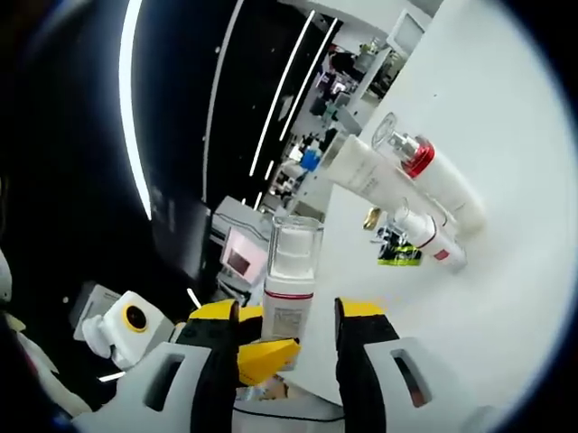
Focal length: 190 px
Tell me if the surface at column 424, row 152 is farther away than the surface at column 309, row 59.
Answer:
no
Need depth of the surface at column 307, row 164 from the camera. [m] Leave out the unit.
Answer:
2.87
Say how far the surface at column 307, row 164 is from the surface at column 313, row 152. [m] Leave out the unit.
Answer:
0.21
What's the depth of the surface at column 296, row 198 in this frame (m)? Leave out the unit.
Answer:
3.58
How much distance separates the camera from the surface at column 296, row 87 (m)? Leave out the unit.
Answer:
4.37
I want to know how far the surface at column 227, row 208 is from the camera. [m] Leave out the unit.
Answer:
4.80
